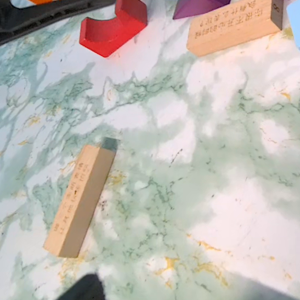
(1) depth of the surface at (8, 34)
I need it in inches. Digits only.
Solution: 9.9
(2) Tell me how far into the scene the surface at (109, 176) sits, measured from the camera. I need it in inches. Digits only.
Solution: 12.1
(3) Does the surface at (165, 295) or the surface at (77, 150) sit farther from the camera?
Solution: surface at (77, 150)
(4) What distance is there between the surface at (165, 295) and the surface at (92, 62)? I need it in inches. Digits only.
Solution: 8.9
